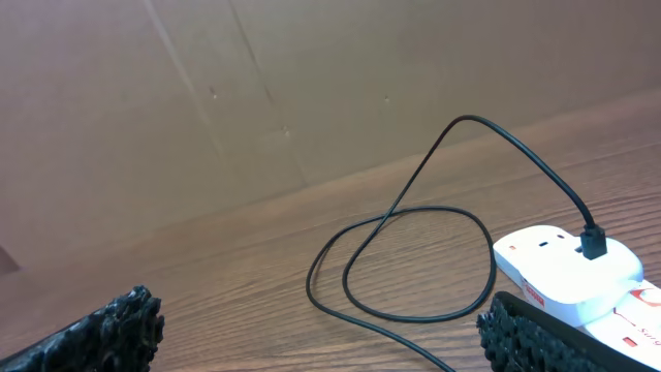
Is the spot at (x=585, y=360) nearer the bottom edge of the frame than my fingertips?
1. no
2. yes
2
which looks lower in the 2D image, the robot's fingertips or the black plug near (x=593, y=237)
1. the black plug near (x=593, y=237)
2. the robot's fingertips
2
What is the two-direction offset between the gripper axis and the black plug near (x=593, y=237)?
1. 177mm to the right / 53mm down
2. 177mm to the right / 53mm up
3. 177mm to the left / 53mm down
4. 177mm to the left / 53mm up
1
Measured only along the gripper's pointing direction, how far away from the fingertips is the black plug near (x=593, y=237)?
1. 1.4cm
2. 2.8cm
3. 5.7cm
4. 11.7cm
4
